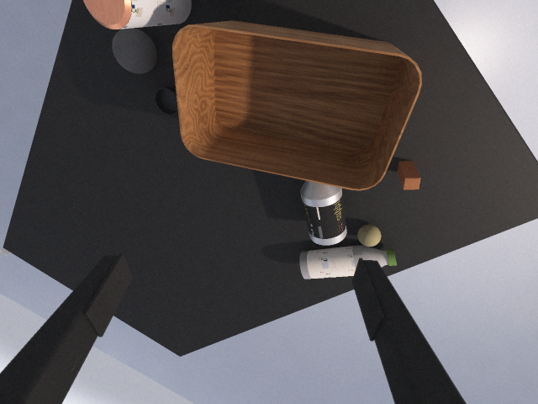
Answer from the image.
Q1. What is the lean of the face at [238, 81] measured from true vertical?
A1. 90 deg

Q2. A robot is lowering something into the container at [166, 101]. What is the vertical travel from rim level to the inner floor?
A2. 13 mm

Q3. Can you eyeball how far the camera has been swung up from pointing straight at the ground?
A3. 38 deg

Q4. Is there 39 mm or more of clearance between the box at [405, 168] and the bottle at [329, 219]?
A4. Yes

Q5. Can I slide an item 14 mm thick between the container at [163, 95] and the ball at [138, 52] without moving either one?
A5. Yes

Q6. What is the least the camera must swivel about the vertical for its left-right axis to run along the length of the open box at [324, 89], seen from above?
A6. 6 deg

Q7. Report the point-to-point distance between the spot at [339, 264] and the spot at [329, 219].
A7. 119 mm

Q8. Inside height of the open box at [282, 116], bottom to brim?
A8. 112 mm

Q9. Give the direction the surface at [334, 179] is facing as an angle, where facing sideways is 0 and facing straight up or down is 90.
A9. 0 deg

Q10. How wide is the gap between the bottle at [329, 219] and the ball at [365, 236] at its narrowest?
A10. 24 mm

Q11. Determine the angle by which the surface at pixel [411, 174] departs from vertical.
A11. 2 deg

